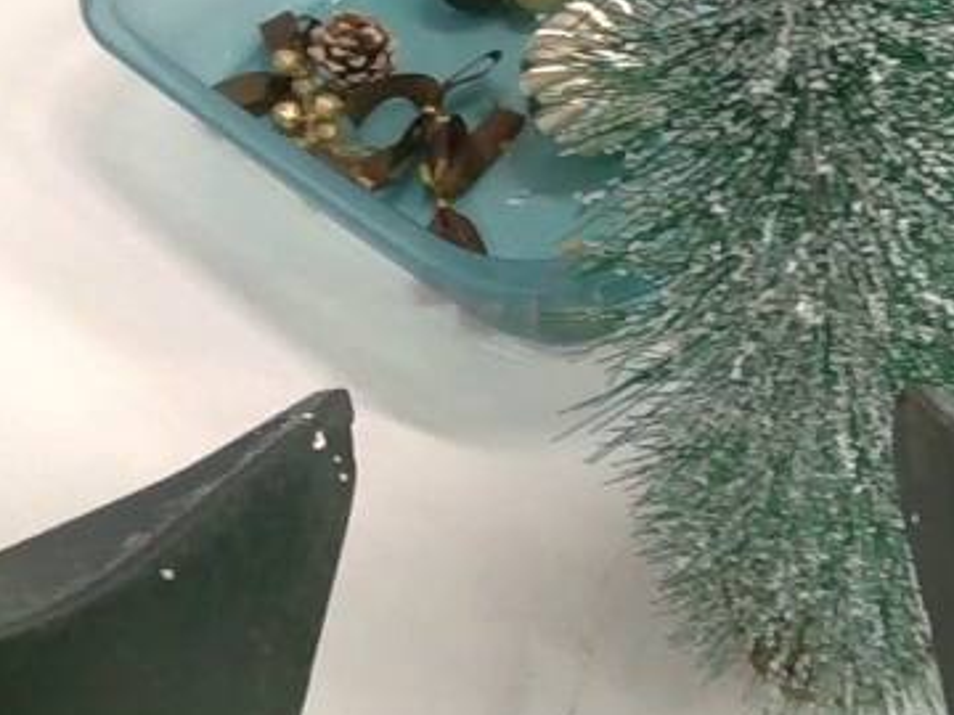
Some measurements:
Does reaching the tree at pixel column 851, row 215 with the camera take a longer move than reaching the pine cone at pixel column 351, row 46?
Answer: no
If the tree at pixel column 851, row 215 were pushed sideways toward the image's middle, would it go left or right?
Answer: left
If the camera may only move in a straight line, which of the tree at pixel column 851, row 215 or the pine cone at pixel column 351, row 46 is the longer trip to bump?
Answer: the pine cone
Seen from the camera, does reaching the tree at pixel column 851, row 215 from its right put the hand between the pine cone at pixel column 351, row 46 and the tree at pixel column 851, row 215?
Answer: no
